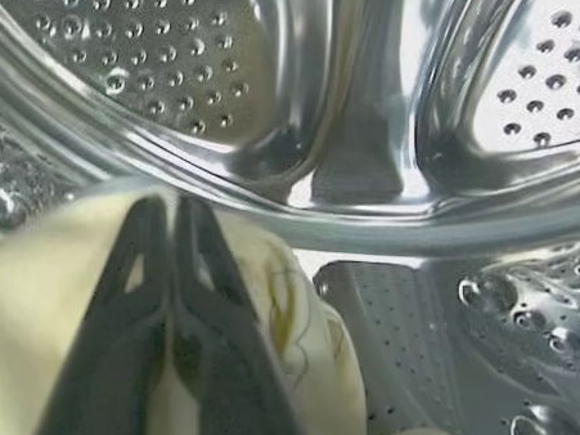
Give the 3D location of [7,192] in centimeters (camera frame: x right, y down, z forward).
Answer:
(-12.1, -0.9, 25.6)

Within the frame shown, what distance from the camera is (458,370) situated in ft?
0.95

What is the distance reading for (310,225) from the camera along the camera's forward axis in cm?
33.8

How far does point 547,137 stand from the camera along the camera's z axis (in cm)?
32.6

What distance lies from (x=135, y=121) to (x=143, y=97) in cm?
1.5

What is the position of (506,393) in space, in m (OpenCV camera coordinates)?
(0.083, 0.068, 0.281)

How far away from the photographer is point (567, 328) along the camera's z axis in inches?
11.68

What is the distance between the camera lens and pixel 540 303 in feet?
1.01

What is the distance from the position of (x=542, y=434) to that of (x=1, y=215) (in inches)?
8.87

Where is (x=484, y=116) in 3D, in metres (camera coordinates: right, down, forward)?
(0.090, -0.048, 0.316)

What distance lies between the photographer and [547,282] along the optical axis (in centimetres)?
31.5

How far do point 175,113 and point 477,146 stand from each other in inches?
5.82

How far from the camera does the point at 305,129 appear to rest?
31.4 centimetres

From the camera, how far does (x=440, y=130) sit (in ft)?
1.04

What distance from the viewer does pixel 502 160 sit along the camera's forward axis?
1.084ft

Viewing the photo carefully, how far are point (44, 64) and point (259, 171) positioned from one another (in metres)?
0.12

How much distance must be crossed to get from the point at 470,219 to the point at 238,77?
136 mm

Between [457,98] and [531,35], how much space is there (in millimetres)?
41
